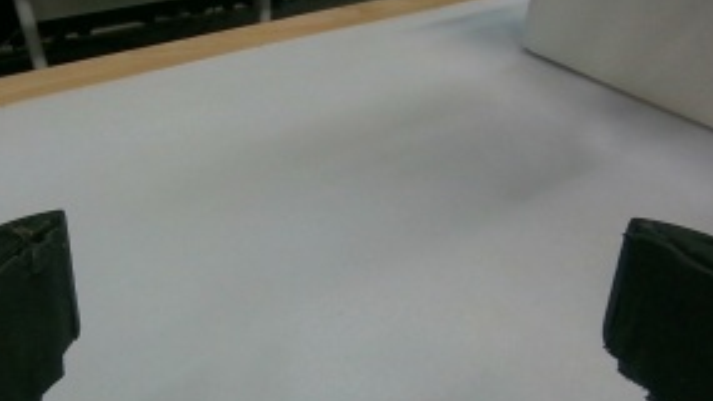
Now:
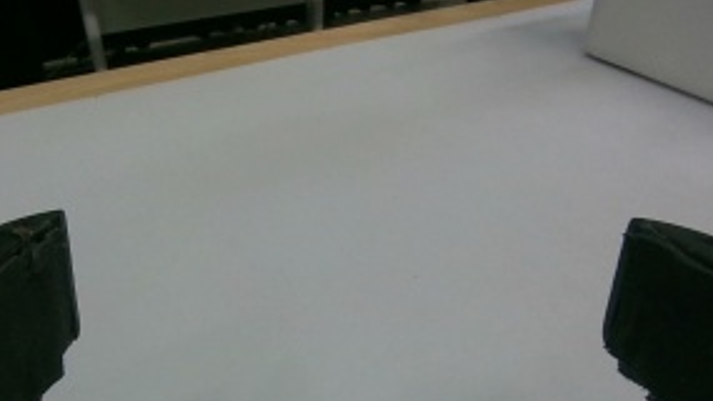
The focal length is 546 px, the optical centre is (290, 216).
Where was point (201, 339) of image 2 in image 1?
[106, 399]
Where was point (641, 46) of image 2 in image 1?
[579, 42]
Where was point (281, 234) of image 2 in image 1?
[202, 265]
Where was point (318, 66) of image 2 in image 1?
[251, 66]
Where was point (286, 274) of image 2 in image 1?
[205, 313]
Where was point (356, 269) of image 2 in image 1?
[282, 304]
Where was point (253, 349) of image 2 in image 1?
out of view
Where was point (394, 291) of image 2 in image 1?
[322, 329]
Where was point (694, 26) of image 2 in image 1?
[630, 23]
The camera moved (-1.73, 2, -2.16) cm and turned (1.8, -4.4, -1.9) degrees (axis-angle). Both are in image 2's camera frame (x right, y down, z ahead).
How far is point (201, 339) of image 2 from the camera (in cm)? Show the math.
In image 1: (106, 399)
Lens distortion: small
Corrected for the turn = (106, 399) rotated by (-1.8, 4.4, 1.9) degrees = (144, 408)
Disparity in y = 408 - 339 = 69 px
Pixels from centre = 408 - 216 = 192 px
Depth = (focal length * move down - pixels from centre * move ahead) / disparity = (546 * 2 - 192 * (-2.16)) / 69 = (1092 - (-414.72)) / 69 = 1506.72 / 69 = 21.8 cm
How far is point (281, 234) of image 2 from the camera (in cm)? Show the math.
In image 1: (202, 265)
Lens distortion: small
Corrected for the turn = (202, 265) rotated by (-1.8, 4.4, 1.9) degrees = (243, 280)
Disparity in y = 280 - 234 = 46 px
Pixels from centre = 280 - 216 = 64 px
Depth = (focal length * move down - pixels from centre * move ahead) / disparity = (546 * 2 - 64 * (-2.16)) / 46 = (1092 - (-138.24)) / 46 = 1230.24 / 46 = 26.7 cm
